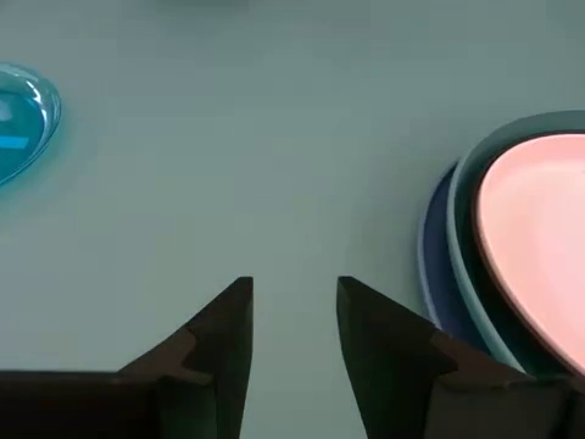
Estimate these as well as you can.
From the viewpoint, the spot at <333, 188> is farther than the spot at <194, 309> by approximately 64 millimeters.
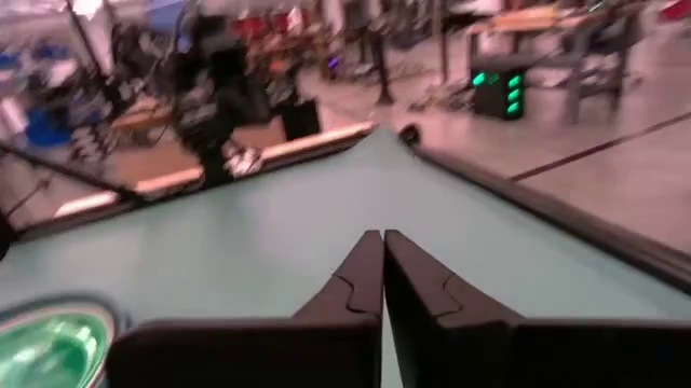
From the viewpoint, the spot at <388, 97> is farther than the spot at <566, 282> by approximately 4402 millimeters.
